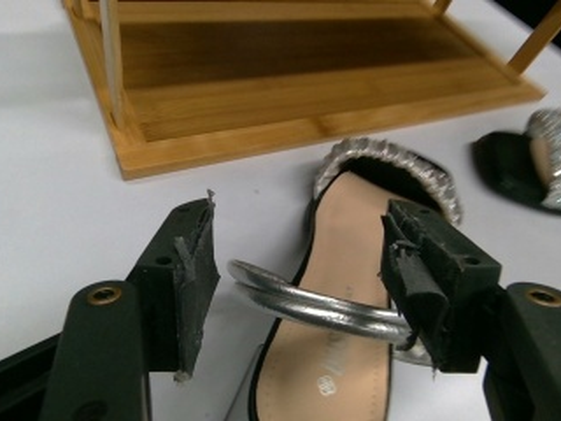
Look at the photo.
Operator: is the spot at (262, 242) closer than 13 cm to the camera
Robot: no
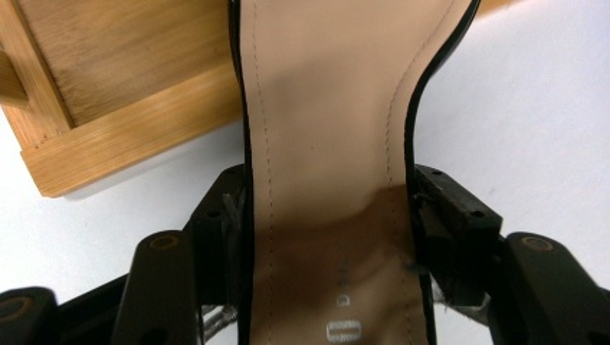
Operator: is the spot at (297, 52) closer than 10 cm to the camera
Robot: yes
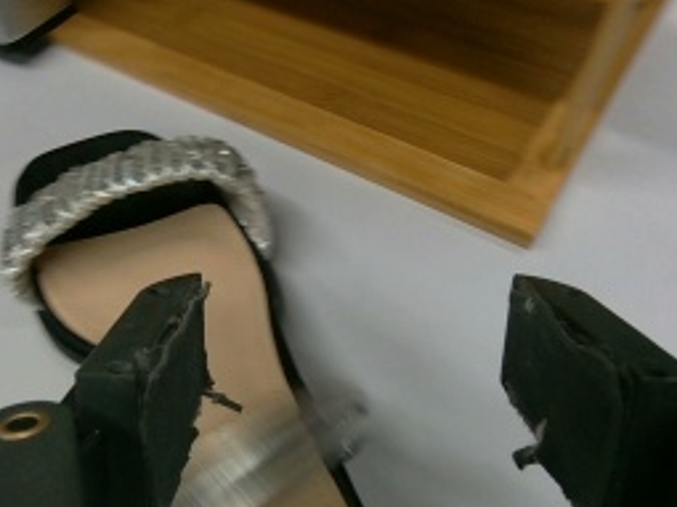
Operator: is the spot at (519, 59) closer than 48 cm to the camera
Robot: yes
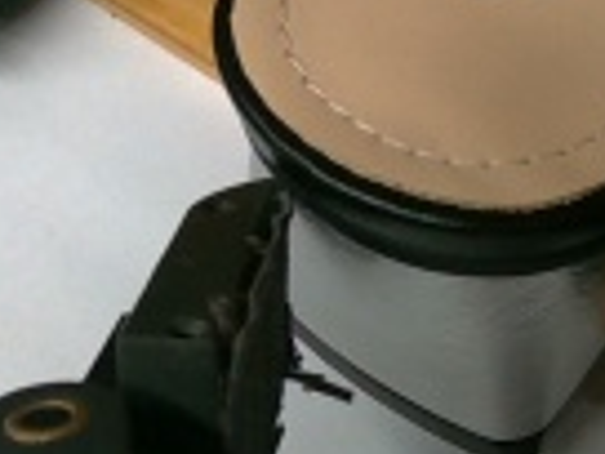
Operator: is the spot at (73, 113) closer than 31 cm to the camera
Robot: yes
